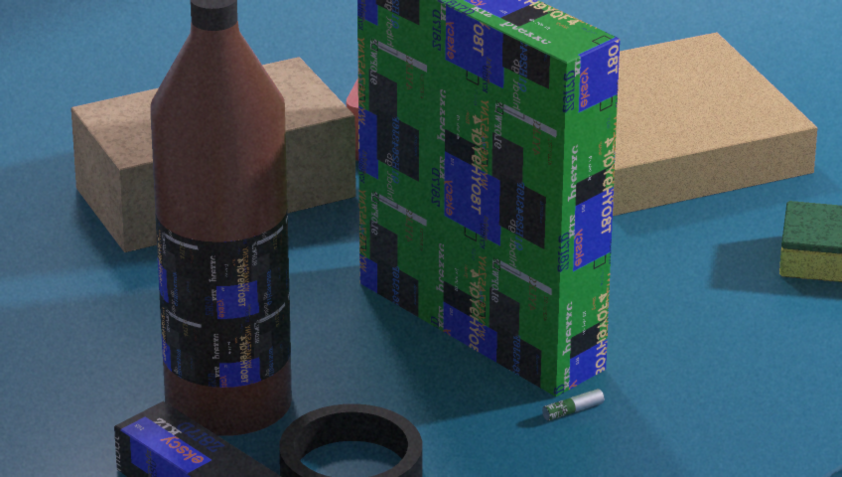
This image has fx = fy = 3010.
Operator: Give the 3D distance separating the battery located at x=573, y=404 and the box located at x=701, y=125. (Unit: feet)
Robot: My estimate is 1.2 feet.
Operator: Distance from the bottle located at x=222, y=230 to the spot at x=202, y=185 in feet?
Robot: Roughly 0.1 feet.
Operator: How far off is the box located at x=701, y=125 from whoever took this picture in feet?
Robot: 7.7 feet.
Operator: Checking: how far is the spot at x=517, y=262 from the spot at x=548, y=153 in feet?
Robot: Just about 0.3 feet.
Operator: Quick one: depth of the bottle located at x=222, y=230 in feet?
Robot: About 6.4 feet from the camera.
